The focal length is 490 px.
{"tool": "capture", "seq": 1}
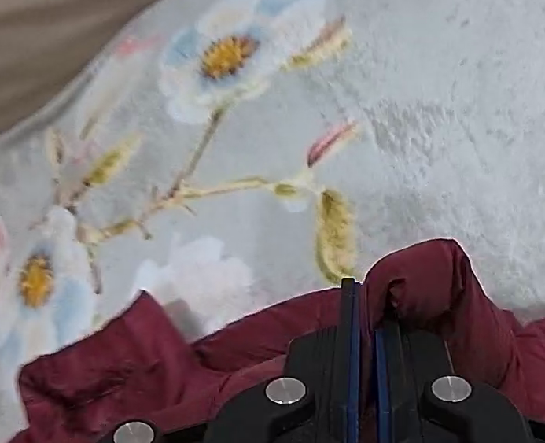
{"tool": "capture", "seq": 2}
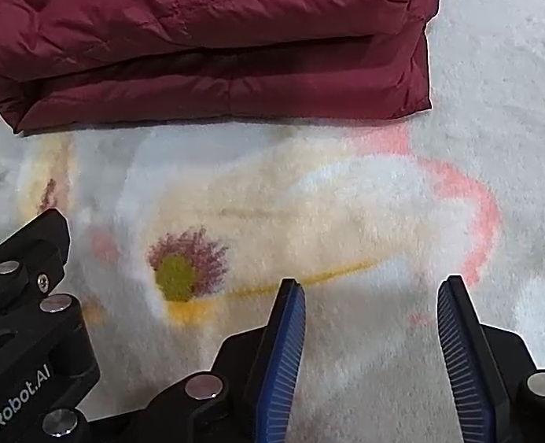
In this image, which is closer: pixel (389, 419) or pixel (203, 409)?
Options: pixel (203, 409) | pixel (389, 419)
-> pixel (203, 409)
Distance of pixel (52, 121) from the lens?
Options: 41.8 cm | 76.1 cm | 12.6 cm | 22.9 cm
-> 22.9 cm
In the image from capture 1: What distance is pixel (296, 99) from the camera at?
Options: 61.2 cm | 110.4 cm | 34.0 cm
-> 34.0 cm
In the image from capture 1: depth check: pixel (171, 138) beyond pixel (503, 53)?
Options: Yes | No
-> Yes
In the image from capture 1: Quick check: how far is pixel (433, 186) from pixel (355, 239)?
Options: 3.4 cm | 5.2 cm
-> 5.2 cm
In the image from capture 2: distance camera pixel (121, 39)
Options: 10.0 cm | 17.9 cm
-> 17.9 cm
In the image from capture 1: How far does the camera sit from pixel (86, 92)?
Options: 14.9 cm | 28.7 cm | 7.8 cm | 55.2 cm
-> 55.2 cm
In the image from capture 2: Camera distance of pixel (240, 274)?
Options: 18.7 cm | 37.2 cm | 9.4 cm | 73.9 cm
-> 18.7 cm
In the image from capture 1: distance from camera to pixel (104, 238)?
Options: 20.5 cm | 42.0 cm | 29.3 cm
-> 42.0 cm
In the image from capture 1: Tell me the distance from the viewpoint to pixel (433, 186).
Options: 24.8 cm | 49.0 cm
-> 24.8 cm
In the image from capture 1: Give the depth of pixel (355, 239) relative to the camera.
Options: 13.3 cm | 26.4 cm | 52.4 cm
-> 26.4 cm
